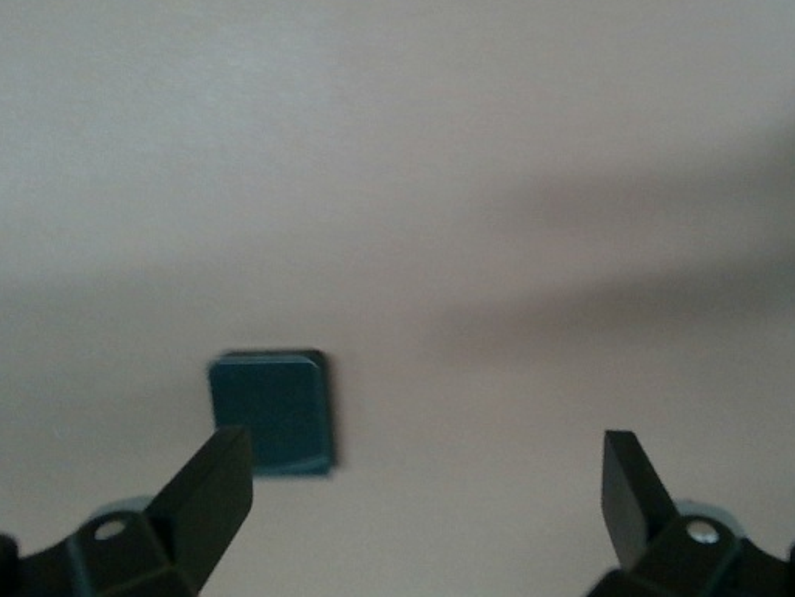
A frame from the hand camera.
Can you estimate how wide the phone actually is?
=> around 0.076 metres
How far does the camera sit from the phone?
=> around 0.379 metres
